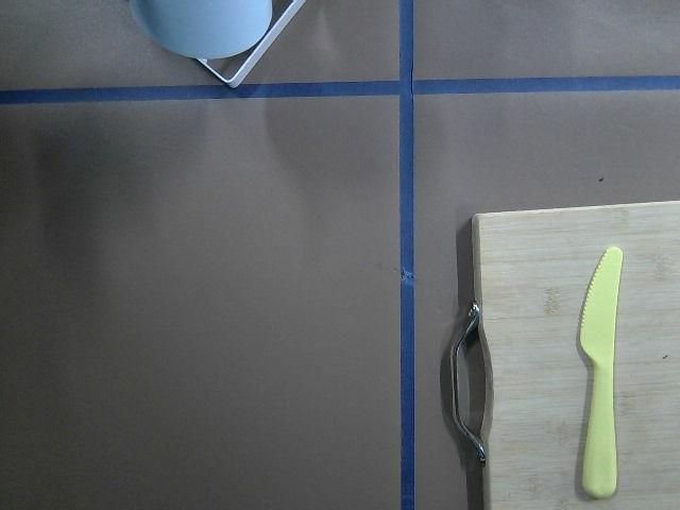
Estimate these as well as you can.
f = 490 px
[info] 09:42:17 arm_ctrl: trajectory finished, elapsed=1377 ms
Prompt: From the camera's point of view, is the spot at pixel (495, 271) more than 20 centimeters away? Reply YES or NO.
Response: YES

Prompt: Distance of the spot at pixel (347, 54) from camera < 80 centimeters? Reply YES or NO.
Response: YES

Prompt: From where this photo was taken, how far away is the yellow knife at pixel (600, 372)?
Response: 32.6 centimeters

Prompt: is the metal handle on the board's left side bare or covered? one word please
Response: bare

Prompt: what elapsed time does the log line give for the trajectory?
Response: 1377 ms

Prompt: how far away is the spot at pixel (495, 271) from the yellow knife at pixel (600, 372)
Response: 9.7 centimeters

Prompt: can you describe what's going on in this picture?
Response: it's a view looking down on a brownish-grey surface divided up by strips of blue tape. on the right there's a light wooden board with a metal handle and a yellow-green knife lying on it. at the top left, a light blue rounded object and part of a white frame are cut off by the edge.

